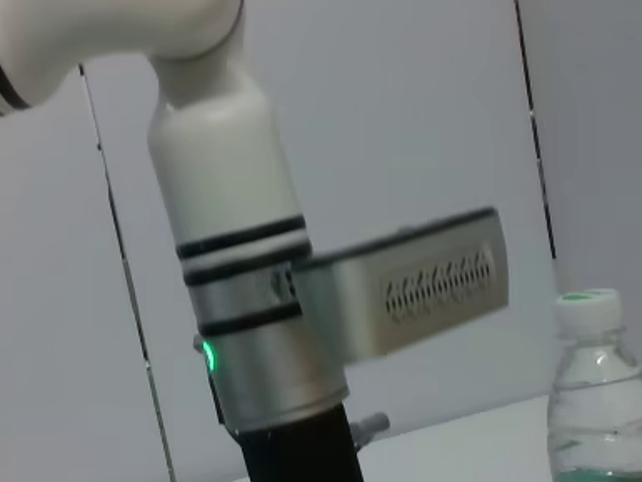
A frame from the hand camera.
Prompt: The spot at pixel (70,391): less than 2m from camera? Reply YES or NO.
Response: YES.

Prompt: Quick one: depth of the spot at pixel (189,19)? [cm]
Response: 41

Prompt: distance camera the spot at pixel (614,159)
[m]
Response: 0.86

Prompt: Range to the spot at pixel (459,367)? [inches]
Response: 39

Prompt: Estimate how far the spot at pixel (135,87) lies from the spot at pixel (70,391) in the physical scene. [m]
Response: 0.27

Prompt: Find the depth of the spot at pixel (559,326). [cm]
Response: 50

